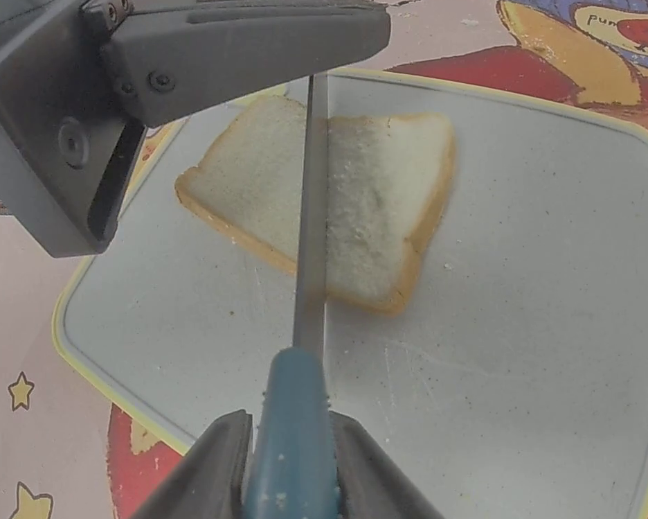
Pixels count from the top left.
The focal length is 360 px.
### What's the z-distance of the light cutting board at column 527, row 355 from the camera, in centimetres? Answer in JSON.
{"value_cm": 11.4}

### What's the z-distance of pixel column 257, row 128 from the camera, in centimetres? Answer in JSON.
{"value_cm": 16.7}

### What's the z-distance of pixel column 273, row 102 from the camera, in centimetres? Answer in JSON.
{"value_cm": 17.4}

